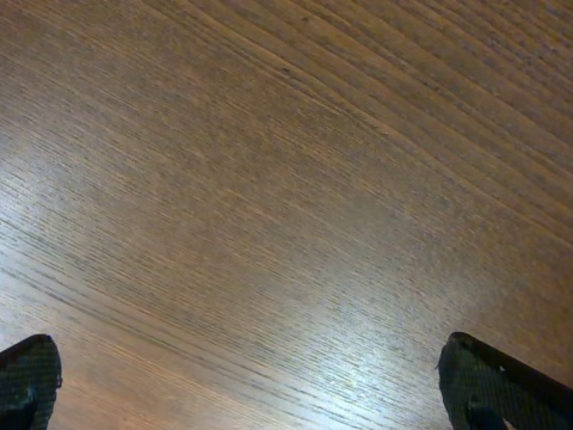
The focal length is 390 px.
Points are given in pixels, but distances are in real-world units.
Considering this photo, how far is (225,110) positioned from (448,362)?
0.410 ft

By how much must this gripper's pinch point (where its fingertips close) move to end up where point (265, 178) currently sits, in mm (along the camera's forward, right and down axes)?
(82, -1, -51)

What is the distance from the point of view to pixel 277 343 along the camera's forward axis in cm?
21.5

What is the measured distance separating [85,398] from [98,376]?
0.082ft

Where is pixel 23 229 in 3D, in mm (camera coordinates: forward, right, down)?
(196, -142, 8)

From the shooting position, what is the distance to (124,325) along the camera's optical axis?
0.715 ft

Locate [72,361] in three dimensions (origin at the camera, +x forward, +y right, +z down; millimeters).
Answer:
(233, -135, 92)

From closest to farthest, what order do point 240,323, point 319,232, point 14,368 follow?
point 14,368 < point 319,232 < point 240,323

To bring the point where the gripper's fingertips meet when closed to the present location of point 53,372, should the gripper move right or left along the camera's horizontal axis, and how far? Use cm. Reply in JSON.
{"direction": "left", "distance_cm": 4.8}

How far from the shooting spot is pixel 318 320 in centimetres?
20.7

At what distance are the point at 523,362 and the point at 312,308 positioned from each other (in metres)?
0.113

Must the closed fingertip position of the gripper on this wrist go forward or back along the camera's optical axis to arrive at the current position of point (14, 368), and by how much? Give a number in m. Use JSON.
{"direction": "back", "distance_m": 0.021}

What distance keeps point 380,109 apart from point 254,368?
0.157 metres

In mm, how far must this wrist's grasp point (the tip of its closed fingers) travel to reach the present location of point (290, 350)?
129

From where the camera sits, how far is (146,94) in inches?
6.48

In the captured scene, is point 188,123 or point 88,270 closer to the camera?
point 188,123

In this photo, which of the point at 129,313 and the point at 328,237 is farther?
the point at 129,313

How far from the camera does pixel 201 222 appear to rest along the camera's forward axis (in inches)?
7.40

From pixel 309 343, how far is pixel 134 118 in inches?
5.77

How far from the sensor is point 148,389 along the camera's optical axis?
9.37 inches

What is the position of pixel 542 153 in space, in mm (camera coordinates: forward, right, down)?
(166, 104, -25)

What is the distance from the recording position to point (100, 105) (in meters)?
0.167

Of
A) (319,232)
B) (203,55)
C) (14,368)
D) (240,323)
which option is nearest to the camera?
(14,368)

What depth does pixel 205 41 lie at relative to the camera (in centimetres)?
15.5

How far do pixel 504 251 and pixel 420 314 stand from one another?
4.9 centimetres

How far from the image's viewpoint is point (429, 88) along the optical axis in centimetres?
15.8
